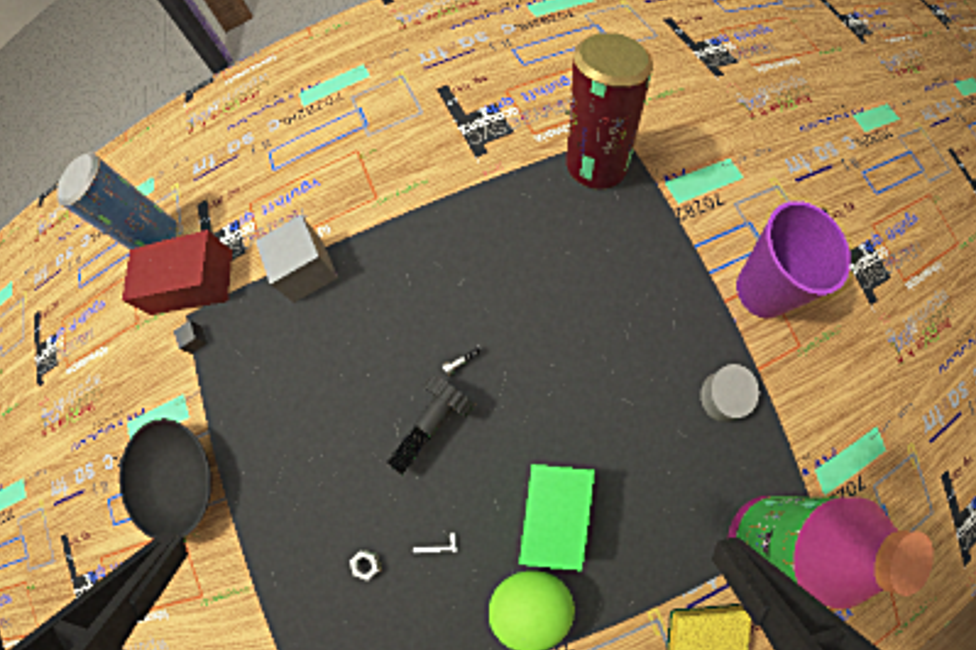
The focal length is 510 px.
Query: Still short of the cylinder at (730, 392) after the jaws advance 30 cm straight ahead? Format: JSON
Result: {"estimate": false}
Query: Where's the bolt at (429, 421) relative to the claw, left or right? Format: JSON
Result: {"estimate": "left"}
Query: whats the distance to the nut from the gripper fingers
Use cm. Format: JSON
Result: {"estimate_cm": 30.0}
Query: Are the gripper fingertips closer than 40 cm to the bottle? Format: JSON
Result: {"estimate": true}
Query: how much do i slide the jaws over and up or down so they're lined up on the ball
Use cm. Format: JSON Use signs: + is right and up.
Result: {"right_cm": 4.9, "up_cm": -17.1}
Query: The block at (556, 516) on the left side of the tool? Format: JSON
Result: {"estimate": false}
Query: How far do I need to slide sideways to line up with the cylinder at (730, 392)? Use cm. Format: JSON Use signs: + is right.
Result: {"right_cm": 19.6}
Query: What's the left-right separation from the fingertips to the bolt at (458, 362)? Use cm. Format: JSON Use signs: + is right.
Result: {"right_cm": 0.5}
